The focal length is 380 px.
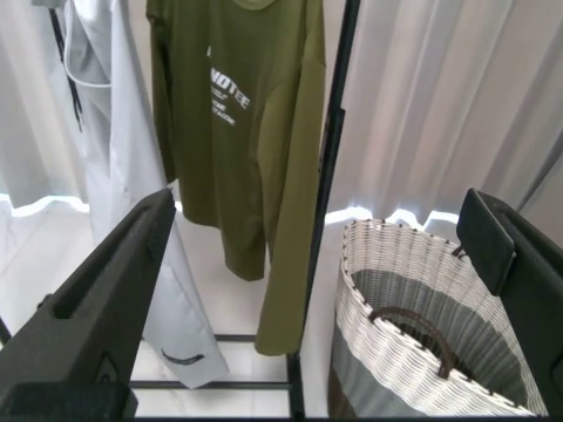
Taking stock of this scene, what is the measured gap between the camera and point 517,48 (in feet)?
4.136

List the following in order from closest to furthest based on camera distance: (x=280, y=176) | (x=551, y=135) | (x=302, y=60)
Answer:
(x=302, y=60), (x=280, y=176), (x=551, y=135)

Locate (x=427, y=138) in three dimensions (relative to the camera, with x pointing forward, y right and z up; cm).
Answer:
(145.9, 57.2, 28.3)

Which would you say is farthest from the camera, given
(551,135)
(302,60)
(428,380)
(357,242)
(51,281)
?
(551,135)

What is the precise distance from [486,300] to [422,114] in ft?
2.563

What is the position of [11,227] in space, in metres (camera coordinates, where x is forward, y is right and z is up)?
(1.367, -0.980, -0.062)

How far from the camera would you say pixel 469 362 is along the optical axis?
919 mm

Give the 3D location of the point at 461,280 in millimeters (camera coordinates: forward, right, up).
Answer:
(867, 421, -163)

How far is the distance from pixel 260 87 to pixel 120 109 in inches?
8.08

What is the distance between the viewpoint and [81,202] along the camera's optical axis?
59.39 inches

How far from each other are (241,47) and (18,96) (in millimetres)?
1205

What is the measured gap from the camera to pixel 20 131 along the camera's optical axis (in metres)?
1.368

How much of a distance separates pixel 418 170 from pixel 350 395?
1032 millimetres

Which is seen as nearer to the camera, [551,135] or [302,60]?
[302,60]

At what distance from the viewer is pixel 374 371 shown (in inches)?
27.64

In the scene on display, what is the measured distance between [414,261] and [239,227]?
1.598ft

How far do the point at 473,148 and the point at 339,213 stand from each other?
60.8 centimetres

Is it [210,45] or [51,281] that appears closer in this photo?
[210,45]

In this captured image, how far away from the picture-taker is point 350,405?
0.817 m

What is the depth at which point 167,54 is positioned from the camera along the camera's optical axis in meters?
0.639

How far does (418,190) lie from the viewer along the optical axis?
1625mm

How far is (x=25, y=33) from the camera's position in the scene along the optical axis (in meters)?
1.155
